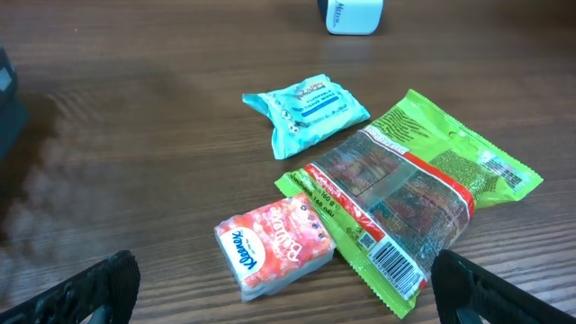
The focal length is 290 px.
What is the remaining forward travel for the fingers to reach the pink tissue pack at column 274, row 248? Around 8.4 cm
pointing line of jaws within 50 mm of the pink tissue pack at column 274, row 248 No
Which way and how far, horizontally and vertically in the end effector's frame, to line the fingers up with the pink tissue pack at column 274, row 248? 1.0 cm left / 7.0 cm down
